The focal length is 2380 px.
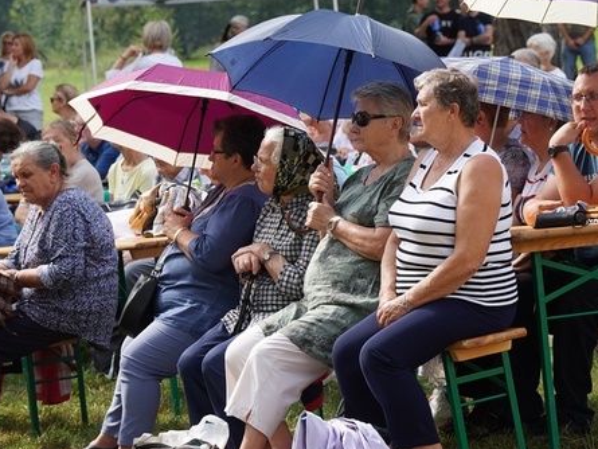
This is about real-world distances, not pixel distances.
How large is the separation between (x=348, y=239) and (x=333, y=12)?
119cm

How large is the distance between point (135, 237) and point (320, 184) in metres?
2.63

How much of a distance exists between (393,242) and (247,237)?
4.02 ft

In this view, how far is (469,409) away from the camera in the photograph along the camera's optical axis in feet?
32.8

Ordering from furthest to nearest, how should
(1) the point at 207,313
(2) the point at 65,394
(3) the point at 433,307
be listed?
1. (2) the point at 65,394
2. (1) the point at 207,313
3. (3) the point at 433,307

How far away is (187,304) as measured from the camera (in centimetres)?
979

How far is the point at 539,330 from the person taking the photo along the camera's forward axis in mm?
8927

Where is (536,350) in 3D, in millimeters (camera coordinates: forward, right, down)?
(9594, 961, 508)

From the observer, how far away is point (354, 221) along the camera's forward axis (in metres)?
8.82

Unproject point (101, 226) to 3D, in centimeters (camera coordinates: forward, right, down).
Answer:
(1038, -86, 1)

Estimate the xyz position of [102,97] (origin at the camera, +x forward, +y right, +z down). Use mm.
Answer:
(10799, -889, -576)

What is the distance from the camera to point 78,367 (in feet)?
36.6

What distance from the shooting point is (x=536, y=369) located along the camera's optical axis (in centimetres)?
961

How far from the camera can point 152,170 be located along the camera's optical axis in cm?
1405

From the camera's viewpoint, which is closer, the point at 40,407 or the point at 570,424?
the point at 570,424

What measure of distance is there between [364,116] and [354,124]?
0.05 m

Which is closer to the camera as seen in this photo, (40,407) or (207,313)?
(207,313)

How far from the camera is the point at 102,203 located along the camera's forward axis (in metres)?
13.7

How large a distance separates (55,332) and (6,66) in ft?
58.1

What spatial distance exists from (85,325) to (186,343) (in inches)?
34.8

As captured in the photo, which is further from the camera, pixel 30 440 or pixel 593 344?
pixel 30 440

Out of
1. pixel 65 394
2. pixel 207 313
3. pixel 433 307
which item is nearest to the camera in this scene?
pixel 433 307

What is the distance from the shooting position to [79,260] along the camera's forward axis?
10219 millimetres
